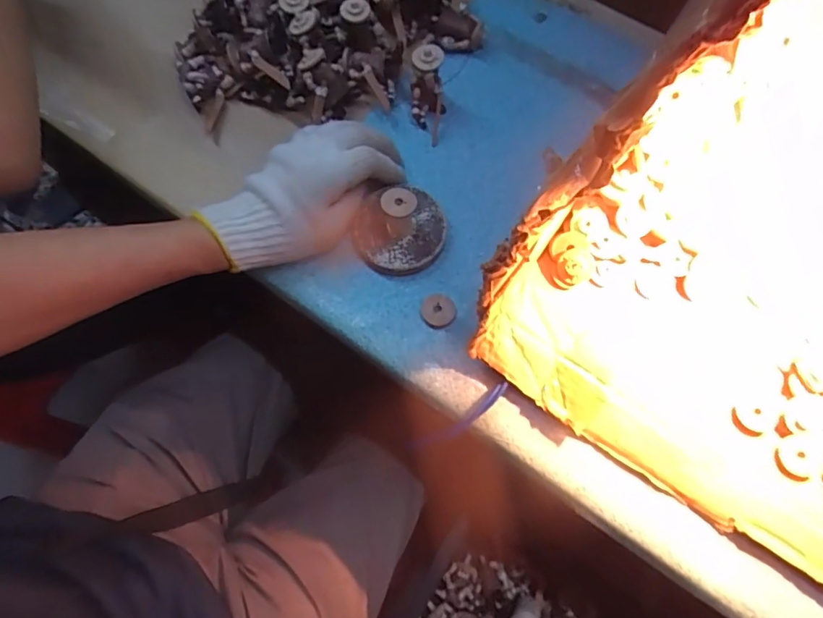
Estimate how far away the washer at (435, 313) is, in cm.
41.9
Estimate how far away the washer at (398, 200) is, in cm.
40.2
